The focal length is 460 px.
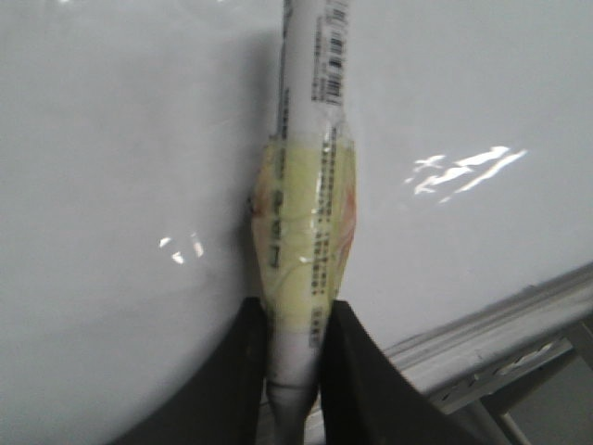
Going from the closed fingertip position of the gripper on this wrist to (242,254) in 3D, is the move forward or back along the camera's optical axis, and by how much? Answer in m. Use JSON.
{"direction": "forward", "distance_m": 0.020}

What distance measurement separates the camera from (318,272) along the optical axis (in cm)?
10.3

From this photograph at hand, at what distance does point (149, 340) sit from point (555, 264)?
15.5 centimetres

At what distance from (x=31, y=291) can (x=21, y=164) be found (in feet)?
0.107

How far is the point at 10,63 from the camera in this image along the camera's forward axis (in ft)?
0.371

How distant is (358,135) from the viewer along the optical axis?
0.150 meters

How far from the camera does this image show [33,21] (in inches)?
4.48

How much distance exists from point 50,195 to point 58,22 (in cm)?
4.3

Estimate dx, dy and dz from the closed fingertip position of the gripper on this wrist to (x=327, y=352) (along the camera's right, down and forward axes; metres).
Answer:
(0.007, -0.001, -0.018)

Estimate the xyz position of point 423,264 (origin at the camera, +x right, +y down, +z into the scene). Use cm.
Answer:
(4.5, 2.1, 16.2)

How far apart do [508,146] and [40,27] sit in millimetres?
156

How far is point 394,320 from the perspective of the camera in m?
0.159

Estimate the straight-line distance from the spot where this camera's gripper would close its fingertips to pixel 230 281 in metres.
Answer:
0.030

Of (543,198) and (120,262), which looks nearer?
(120,262)

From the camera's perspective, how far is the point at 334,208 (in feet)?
0.339

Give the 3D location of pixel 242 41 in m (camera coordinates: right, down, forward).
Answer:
(-0.016, -0.047, 0.133)

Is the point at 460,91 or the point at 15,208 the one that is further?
the point at 460,91

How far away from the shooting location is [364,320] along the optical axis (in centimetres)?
15.5

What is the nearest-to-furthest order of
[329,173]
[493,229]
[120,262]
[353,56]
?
[329,173]
[120,262]
[353,56]
[493,229]

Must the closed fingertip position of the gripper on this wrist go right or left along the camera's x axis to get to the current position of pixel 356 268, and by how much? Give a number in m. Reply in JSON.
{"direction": "right", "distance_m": 0.020}

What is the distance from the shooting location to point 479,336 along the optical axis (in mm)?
168

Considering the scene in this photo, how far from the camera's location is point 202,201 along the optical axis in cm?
13.2

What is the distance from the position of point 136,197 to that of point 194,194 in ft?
0.051

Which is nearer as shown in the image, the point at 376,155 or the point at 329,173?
the point at 329,173

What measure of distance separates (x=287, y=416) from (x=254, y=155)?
7.1 cm

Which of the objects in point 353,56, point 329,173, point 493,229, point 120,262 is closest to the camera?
point 329,173

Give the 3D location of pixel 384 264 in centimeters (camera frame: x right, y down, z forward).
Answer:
(3.0, 2.1, 15.6)
